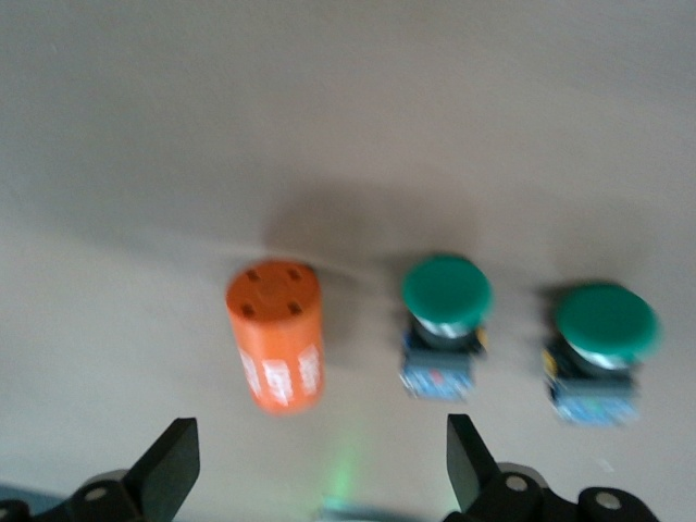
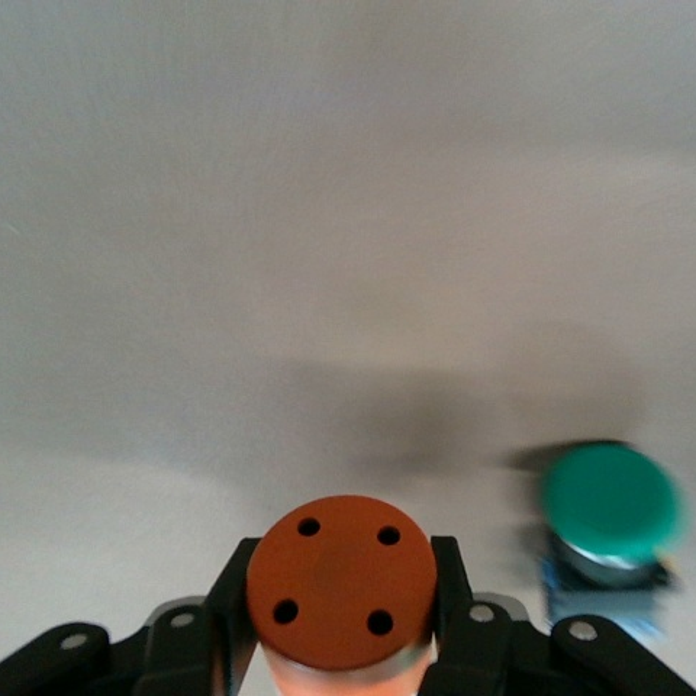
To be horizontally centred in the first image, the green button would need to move left.
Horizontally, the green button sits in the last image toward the right.
